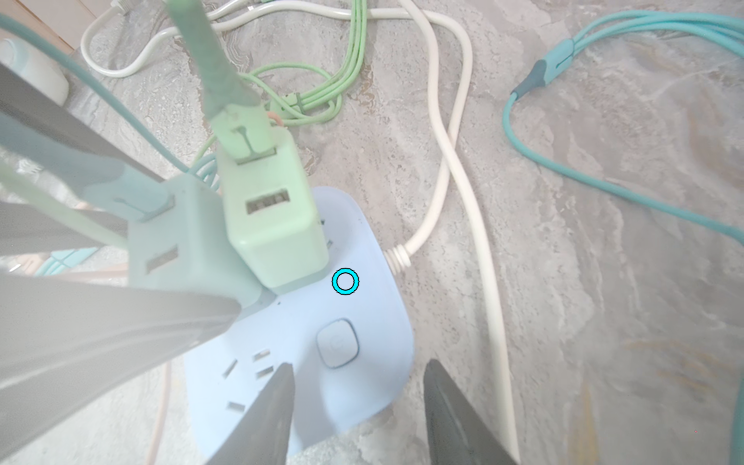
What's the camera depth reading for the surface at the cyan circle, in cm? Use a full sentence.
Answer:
The depth of the surface at the cyan circle is 10.9 centimeters.
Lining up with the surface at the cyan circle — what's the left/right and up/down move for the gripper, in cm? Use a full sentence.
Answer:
Centering the claw on the surface at the cyan circle means moving it 0.2 centimeters left and 1.9 centimeters up.
